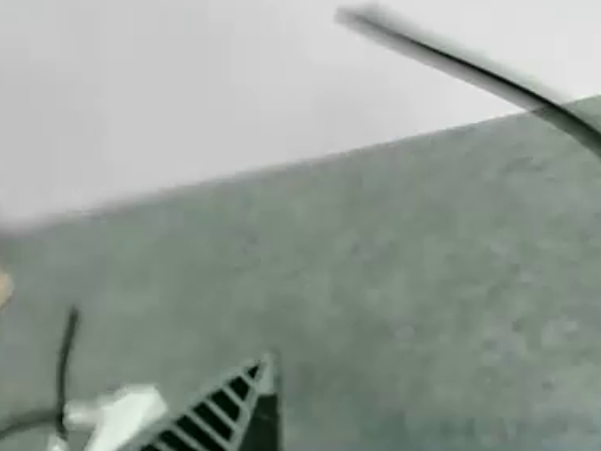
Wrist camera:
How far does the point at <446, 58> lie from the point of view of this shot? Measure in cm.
Estimated at 48.3 cm.
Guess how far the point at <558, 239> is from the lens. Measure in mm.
386 mm.
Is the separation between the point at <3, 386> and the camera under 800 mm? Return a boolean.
True
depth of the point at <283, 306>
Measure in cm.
Its depth is about 41.8 cm.
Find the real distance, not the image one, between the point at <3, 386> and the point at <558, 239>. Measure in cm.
Somewhere around 34.0 cm.
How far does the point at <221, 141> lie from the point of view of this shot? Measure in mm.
534 mm or so.
